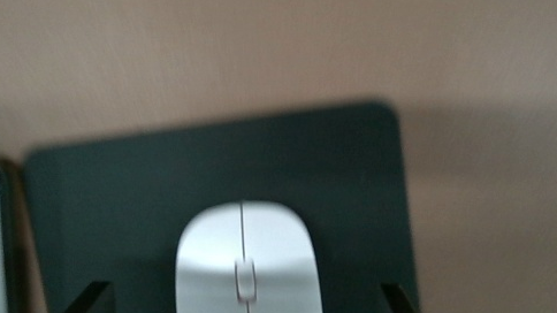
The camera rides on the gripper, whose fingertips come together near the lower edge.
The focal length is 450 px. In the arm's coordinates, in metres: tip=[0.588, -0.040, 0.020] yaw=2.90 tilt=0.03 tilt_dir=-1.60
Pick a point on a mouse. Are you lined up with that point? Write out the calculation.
Mouse: pixel (248, 310)
Going straight down, the gripper lands at: (247, 299)
Offset right in the image ≈ 0.000 m
Offset up in the image ≈ -0.004 m
Image right, in the arm's axes = (cos(yaw), sin(yaw)) = (cos(2.90), sin(2.90)) = (-0.971, 0.239)
Image up, in the arm's axes = (-sin(yaw), cos(yaw)) = (-0.239, -0.971)
Move = offset right · image right + offset up · image up = 0.000 · (-0.971, 0.239) + (-0.004) · (-0.239, -0.971) = (0.001, 0.004) m
Target = tip + move = (0.588, -0.040) + (0.001, 0.004) = (0.589, -0.036) m
Length of the move = √(0.001² + 0.004²) = 0.004 m
Lined up (within 0.02 m)? 0.004 < 0.02, so yes
